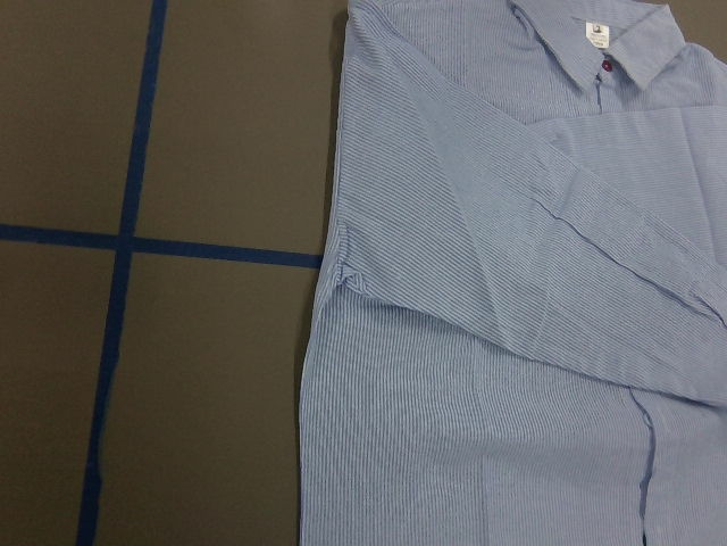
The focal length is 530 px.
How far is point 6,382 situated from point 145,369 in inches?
2.97

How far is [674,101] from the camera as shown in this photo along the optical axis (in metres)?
0.509

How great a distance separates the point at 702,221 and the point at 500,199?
0.209 m

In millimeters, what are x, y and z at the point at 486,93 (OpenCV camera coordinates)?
(104, -154, 448)

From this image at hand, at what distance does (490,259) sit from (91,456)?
301 millimetres

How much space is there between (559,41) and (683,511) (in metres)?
0.410

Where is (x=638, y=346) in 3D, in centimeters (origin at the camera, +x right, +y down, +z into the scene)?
(22.7, 5.8, 43.5)

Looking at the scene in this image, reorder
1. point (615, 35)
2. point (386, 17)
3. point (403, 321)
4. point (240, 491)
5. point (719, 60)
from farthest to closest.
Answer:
point (719, 60), point (615, 35), point (386, 17), point (403, 321), point (240, 491)

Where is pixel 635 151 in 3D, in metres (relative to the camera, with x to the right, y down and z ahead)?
(0.246, -0.113, 0.479)

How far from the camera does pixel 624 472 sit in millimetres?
405

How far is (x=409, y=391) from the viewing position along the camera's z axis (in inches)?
14.58

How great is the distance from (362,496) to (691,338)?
0.315 meters

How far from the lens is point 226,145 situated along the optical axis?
0.372 metres

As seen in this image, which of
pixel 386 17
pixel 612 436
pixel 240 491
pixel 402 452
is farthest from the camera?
pixel 386 17

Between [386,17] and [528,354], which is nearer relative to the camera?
[528,354]

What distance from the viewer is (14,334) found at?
310 mm

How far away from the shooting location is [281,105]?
391 mm

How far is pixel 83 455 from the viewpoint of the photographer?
12.06 inches

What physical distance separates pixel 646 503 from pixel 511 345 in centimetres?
16.3

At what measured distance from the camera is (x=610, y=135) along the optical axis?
47.5 centimetres

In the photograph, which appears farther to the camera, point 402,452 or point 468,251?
point 468,251

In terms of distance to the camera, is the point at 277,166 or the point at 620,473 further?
the point at 620,473

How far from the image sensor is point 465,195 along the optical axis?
1.373 feet
